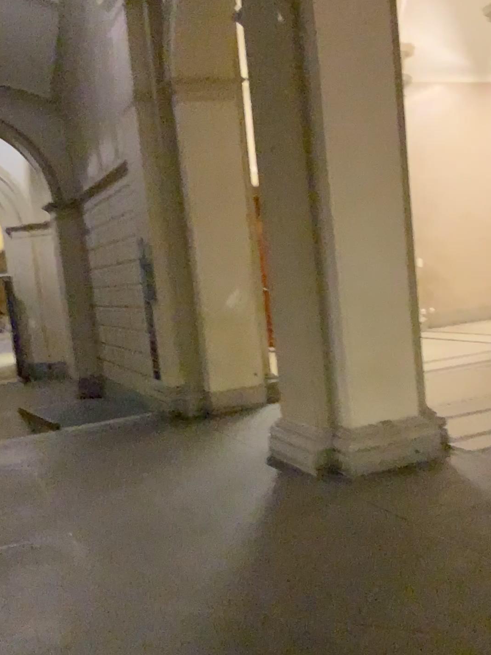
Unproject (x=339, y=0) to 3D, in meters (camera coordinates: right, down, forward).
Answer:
(0.59, -2.06, 4.71)

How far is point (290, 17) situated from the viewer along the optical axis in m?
4.75

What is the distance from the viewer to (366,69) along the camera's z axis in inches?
187

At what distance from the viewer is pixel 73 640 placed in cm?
286

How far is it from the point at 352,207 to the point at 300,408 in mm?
1367

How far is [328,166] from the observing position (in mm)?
4707

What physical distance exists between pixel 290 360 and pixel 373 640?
251cm

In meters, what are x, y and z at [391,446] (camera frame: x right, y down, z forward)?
(0.95, 0.77, 4.77)

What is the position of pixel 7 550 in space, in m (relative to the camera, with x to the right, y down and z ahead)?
(-1.28, 1.20, 3.90)

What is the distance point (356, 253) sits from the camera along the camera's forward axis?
15.6 feet

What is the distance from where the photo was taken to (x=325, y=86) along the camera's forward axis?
4699 millimetres

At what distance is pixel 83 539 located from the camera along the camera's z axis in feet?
13.0

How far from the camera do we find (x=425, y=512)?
154 inches

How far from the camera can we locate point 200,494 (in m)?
4.63

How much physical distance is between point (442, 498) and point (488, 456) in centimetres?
80

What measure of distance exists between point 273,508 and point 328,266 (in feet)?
5.14
